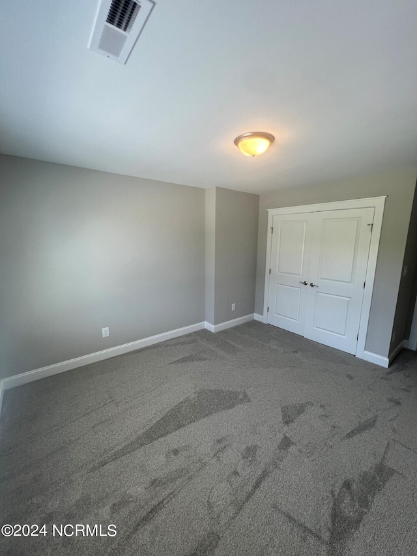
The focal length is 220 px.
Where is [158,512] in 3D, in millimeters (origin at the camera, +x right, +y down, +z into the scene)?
(-297, 1377, 1324)

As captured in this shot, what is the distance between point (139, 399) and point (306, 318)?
2692 millimetres

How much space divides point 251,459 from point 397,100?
2497 mm

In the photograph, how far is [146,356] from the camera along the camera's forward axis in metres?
3.04

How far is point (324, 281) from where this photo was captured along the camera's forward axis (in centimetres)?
332

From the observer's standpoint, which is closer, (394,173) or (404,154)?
(404,154)

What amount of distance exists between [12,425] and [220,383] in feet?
6.24

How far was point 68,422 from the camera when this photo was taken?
1.96 m

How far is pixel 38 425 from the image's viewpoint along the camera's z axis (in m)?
1.92

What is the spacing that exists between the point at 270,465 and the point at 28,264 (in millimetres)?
2866

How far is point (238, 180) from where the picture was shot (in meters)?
3.09

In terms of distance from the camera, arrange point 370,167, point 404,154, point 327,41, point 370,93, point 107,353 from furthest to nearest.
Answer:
point 107,353, point 370,167, point 404,154, point 370,93, point 327,41

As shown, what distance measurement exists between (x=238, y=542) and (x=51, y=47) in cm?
258

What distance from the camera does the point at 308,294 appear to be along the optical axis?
11.6 ft

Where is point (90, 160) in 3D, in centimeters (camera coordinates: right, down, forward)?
(-123, -122, 235)

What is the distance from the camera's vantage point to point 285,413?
207cm

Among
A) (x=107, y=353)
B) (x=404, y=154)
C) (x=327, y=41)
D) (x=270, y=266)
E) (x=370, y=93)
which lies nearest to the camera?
(x=327, y=41)

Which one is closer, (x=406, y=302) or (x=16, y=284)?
(x=16, y=284)

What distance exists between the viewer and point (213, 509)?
133cm

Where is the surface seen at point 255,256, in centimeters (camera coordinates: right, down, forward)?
(89, -40, 423)

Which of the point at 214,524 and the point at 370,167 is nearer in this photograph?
the point at 214,524

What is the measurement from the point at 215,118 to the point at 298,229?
2477 millimetres

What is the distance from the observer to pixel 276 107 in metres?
1.39
